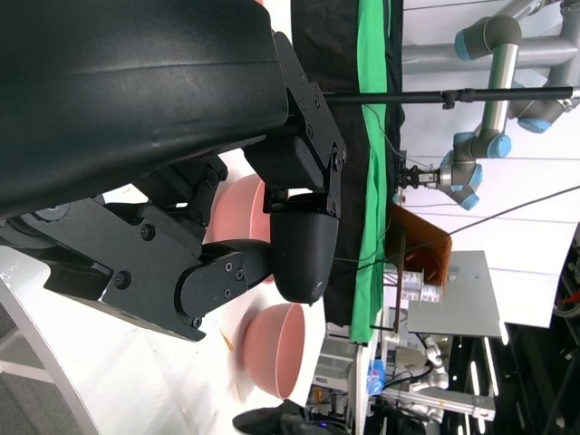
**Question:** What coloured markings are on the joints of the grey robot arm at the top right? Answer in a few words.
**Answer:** Blue round caps

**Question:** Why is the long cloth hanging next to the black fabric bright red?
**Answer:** The long cloth next to the black fabric is green, not red.

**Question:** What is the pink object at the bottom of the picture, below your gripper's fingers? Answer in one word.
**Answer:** Bowl

**Question:** how far apart the bowl at pixel (x=273, y=348) and the point at (x=283, y=301)
No need to be exact.
**Answer:** 0.18 m

**Question:** checking depth order, the bowl at pixel (x=273, y=348) or the point at (x=167, y=399) nearer the camera?
**Answer:** The point at (x=167, y=399)

